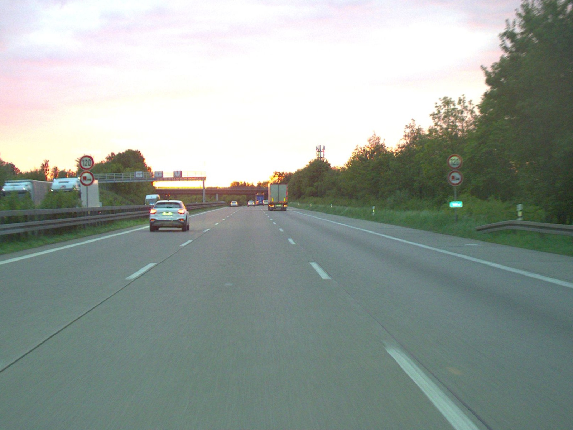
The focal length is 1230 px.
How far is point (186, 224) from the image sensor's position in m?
56.4

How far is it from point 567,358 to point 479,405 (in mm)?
3002

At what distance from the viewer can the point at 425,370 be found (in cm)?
1111

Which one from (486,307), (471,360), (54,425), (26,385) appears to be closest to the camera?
(54,425)

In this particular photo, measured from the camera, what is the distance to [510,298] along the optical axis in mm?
19071

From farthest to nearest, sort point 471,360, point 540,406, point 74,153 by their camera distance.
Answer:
point 74,153, point 471,360, point 540,406

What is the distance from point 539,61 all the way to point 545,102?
5.42 ft

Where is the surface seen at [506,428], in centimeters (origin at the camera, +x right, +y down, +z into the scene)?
(148, 143, 832)

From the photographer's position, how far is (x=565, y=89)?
50817mm

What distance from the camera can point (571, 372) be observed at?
10978 millimetres

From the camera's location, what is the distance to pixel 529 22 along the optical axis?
53504 mm

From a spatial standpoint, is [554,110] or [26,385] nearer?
[26,385]

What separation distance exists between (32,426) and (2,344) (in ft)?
15.7

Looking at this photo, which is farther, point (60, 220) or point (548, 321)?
point (60, 220)

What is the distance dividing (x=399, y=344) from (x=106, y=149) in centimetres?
4706

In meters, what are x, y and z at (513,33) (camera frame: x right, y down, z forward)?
(10.07, -7.98, 54.57)

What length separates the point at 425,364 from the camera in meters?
11.5

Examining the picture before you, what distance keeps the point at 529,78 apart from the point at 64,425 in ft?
158

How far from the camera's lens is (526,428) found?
829 cm

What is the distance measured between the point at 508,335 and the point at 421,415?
209 inches

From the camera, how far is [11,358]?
38.5 ft

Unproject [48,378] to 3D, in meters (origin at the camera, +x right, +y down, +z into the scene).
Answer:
(-2.03, 1.39, 10.45)

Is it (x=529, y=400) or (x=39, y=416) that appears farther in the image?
(x=529, y=400)
